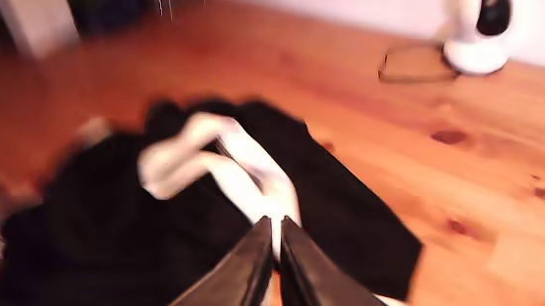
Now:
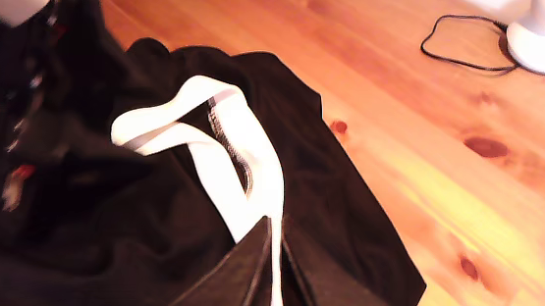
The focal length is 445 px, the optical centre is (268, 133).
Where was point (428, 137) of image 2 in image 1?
[401, 139]
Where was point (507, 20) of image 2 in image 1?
[441, 40]
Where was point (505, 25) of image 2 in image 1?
[441, 45]
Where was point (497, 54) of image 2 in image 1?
[441, 69]
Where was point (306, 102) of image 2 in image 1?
[295, 129]
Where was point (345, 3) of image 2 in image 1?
[308, 55]
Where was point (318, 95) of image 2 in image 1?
[303, 122]
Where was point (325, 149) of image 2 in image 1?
[318, 160]
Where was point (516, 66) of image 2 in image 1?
[458, 74]
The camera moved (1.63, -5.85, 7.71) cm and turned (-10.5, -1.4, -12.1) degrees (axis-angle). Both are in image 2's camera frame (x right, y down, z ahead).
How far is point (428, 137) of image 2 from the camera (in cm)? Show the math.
In image 1: (401, 139)
Lens distortion: small
Corrected for the turn = (401, 139) rotated by (10.5, 1.4, 12.1) degrees = (418, 87)
Parallax in y = 87 − 137 = -50 px
Pixels from centre = 87 − 133 = -46 px
Depth = (focal length × move down − pixels from centre × move ahead) ÷ parallax = (445 × (-5.85) − (-46) × 7.71) ÷ (-50) = (-2603.25 − (-354.66)) ÷ (-50) = -2248.59 ÷ (-50) = 45.0 cm
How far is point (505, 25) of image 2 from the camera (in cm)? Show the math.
In image 1: (441, 45)
Lens distortion: small
Corrected for the turn = (441, 45) rotated by (10.5, 1.4, 12.1) degrees = (487, -2)
Parallax in y = -2 − 25 = -27 px
Pixels from centre = -2 − 133 = -135 px
Depth = (focal length × move down − pixels from centre × move ahead) ÷ parallax = (445 × (-5.85) − (-135) × 7.71) ÷ (-27) = (-2603.25 − (-1040.85)) ÷ (-27) = -1562.4 ÷ (-27) = 57.9 cm
